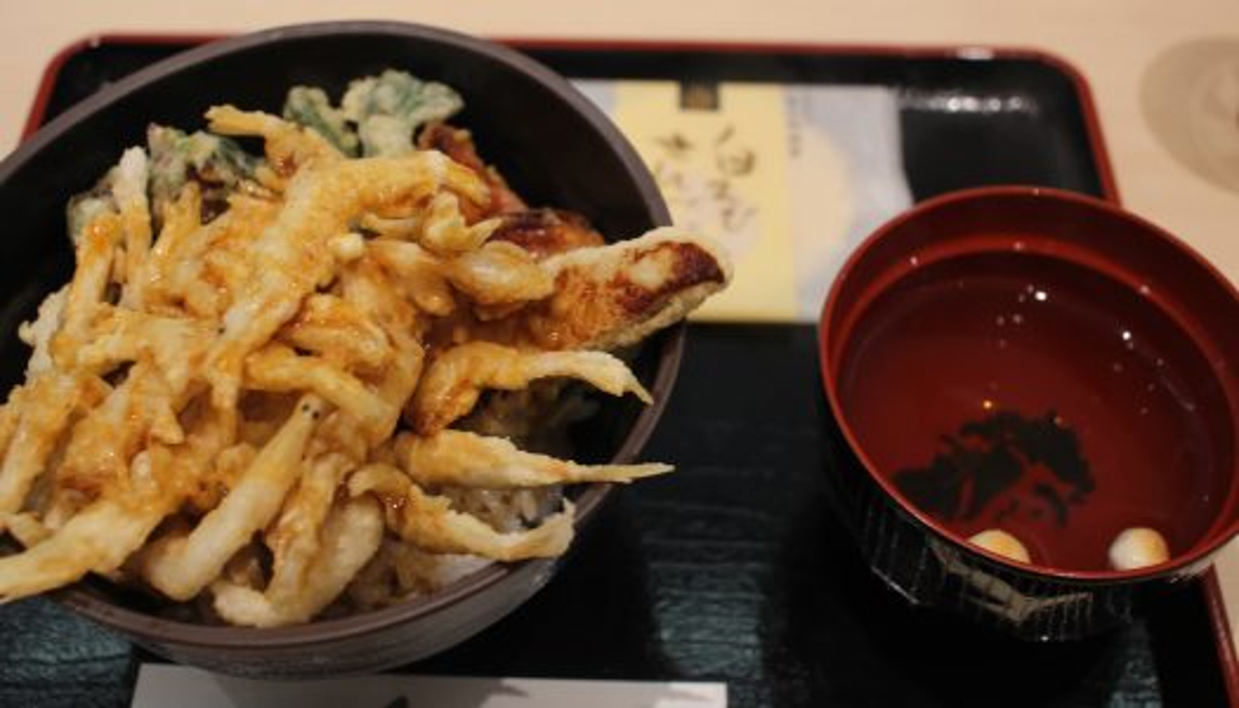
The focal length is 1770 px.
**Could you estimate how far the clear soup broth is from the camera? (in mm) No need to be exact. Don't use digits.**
Four hundred six millimetres

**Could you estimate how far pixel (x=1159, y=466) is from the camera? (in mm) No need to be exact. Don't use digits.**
Three hundred ninety-four millimetres

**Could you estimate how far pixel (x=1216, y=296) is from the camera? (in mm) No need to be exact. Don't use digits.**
Three hundred ninety-two millimetres

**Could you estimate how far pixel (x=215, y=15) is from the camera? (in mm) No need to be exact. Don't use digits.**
Four hundred ninety-five millimetres

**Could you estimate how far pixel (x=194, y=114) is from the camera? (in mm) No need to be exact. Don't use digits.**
Three hundred ninety-three millimetres

